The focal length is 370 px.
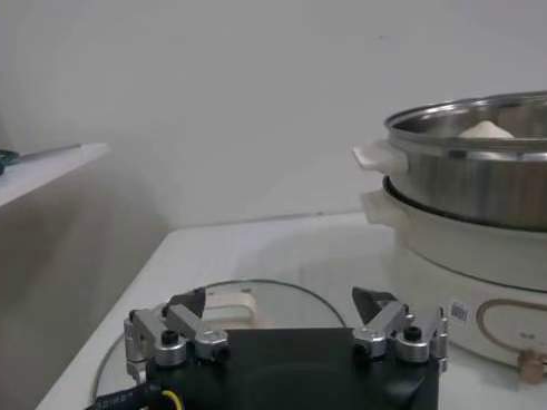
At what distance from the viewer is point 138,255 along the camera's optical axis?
0.807 m

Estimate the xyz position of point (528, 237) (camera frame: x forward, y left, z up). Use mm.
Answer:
(287, -197, -25)

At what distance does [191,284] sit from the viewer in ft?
1.836

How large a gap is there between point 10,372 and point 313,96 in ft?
3.417

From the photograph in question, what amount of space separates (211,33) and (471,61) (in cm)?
46.2

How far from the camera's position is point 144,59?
0.669m

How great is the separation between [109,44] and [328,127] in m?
0.433

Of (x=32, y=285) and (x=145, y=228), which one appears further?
(x=32, y=285)

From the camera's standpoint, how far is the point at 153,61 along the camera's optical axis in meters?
0.670

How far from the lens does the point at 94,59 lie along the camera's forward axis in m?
0.672

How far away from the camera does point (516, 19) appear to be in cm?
62.4

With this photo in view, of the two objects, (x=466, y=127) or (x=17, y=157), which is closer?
(x=466, y=127)

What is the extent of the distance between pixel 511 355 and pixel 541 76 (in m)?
0.547

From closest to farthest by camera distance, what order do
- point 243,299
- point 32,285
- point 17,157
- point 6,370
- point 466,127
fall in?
point 243,299
point 466,127
point 17,157
point 32,285
point 6,370

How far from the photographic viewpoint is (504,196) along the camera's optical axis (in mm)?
289

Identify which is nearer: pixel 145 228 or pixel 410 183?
pixel 410 183

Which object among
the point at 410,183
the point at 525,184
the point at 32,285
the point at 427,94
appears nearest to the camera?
the point at 525,184

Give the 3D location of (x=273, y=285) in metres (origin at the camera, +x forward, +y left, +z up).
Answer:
(0.522, 0.000, -0.115)

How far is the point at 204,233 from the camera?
73.8 cm

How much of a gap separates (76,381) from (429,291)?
39.4 centimetres

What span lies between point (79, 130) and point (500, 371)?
77.0cm

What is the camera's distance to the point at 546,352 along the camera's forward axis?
31.5 cm

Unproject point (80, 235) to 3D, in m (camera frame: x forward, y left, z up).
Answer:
(0.795, 0.428, -0.068)
